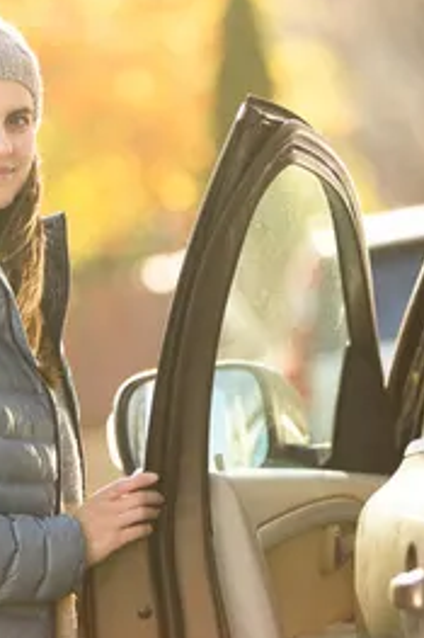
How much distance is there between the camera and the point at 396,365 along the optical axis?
4.52 m

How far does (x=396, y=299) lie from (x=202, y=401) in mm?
4923

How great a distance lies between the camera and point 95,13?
79.2 ft

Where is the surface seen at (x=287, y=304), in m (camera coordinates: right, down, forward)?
(0.12, -0.02, 4.20)

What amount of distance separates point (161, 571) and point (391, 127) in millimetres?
43492

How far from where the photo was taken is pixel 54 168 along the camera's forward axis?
28.8m

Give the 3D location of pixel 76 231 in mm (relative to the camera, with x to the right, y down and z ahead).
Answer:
(-1548, -996, 30889)

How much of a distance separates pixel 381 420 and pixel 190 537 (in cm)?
80

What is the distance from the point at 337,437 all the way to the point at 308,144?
63 cm

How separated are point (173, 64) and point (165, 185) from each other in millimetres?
1925

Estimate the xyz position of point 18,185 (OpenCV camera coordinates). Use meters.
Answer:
(-0.29, -0.20, 4.01)

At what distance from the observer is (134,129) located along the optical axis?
26.3 m

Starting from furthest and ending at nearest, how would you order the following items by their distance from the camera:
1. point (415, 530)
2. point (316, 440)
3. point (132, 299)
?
1. point (132, 299)
2. point (316, 440)
3. point (415, 530)

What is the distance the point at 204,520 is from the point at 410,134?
144 feet

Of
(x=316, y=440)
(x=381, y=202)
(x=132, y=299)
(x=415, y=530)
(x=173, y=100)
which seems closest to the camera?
(x=415, y=530)

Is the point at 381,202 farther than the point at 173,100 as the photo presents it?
Yes

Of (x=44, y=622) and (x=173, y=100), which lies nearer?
(x=44, y=622)

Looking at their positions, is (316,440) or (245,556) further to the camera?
(316,440)

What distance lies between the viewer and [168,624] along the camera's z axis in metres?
3.57

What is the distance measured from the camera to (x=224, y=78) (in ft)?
103

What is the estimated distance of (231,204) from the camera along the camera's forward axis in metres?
3.63

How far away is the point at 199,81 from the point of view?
28880mm

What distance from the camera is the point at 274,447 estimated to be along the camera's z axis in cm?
420
